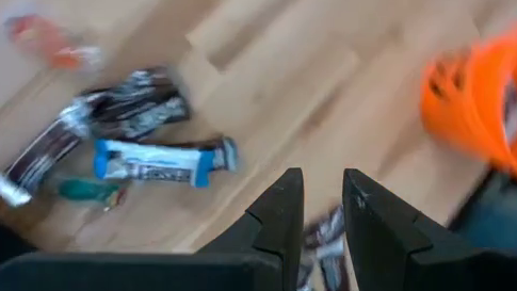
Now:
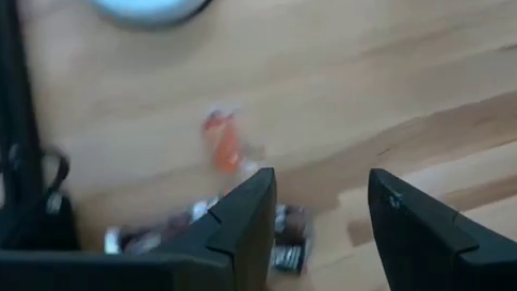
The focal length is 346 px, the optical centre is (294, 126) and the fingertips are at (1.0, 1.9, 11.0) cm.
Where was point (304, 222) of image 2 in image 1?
[169, 76]
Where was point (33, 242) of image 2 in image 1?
out of view
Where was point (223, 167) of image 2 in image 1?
[61, 64]
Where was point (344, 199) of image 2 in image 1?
[194, 39]
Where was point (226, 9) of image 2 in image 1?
out of view
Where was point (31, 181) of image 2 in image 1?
out of view
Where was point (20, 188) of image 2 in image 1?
out of view
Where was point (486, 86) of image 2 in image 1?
out of view
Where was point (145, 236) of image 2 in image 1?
[33, 162]
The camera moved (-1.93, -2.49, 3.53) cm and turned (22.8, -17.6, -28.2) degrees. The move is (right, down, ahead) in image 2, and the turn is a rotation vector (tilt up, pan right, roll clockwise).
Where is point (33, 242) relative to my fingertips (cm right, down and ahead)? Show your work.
In image 1: out of view, so can't triangulate
Estimated depth ≈ 23.9 cm
Right of the camera ≈ -18.3 cm
Down from the camera ≈ 8.1 cm
Offset = (right, down, depth) - fingertips = (-18.3, 8.1, 23.9) - (1.0, 1.9, 11.0) = (-19.3, 6.2, 12.9) cm
Between the fingers? no
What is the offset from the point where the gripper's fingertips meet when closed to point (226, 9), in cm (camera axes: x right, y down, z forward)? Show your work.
In image 1: out of view, so can't triangulate
Estimated depth ≈ 30.8 cm
Right of the camera = (x - centre x) × depth / focal length = (226 - 294) × 30.8 / 346 = -6.1 cm
Down from the camera = (y - centre y) × depth / focal length = (9 - 126) × 30.8 / 346 = -10.4 cm
Offset = (right, down, depth) - fingertips = (-6.1, -10.4, 30.8) - (1.0, 1.9, 11.0) = (-7.1, -12.3, 19.8) cm
Between the fingers? no
